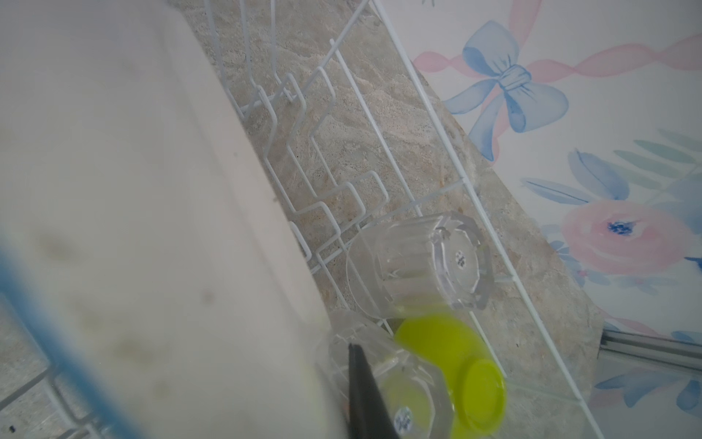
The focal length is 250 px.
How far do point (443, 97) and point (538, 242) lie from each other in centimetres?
27.0

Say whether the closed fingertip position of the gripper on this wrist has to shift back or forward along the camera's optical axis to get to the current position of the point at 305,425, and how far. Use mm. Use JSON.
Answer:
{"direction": "back", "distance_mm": 35}

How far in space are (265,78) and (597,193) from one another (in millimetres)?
447

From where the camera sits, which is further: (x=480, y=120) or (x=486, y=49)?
(x=480, y=120)

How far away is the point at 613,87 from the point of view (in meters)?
0.259

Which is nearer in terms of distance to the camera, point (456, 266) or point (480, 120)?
point (456, 266)

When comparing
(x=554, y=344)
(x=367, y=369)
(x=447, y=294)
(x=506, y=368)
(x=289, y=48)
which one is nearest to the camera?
(x=367, y=369)

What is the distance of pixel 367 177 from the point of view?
11.26 inches

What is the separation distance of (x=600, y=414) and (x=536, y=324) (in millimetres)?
256

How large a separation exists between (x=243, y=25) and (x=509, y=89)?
1.067ft

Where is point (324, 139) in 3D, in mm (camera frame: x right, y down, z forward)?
(-9, -83, 271)

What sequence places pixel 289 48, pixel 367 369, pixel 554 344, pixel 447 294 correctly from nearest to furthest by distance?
pixel 367 369 < pixel 447 294 < pixel 289 48 < pixel 554 344

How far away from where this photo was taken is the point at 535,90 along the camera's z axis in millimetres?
298

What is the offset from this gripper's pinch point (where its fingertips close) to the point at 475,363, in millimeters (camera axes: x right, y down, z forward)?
(121, 62, 110)

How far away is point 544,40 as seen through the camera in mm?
266

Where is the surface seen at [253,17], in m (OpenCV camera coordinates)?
(-0.083, -0.201, 0.259)

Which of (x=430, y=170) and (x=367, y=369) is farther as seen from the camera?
(x=430, y=170)

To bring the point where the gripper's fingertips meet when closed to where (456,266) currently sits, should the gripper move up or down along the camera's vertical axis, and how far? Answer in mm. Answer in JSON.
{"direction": "up", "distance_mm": 20}

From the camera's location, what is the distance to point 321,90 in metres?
0.278

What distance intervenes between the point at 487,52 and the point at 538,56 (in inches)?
2.08

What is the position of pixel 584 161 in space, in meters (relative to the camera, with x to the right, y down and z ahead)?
(0.326, -0.070, 0.316)

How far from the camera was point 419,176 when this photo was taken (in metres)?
0.318

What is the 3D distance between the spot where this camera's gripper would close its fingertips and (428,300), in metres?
0.110

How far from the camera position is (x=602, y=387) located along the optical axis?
0.451 metres

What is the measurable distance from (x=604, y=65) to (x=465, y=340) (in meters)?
0.298

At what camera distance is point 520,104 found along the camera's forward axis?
0.317m

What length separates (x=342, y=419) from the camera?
0.198 feet
